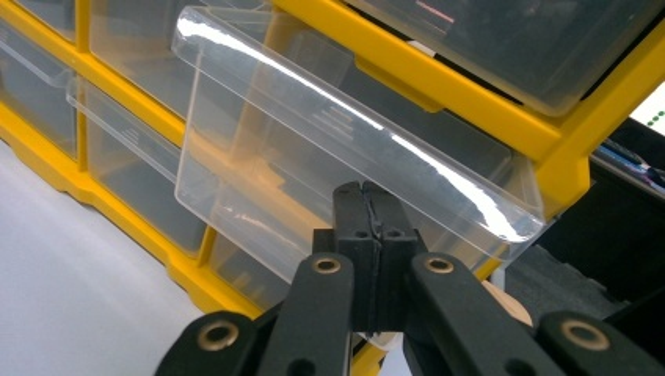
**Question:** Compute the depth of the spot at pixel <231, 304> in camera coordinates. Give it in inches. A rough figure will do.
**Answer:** I'd estimate 9 inches.

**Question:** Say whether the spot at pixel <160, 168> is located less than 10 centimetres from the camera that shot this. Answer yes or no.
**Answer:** no

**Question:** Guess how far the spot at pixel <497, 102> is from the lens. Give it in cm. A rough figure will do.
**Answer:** It's 12 centimetres away.

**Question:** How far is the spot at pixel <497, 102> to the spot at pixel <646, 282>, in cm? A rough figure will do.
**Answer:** My estimate is 207 centimetres.

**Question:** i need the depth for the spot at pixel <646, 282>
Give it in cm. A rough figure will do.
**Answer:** Depth: 157 centimetres.

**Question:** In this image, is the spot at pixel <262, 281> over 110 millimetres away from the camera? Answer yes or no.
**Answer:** yes

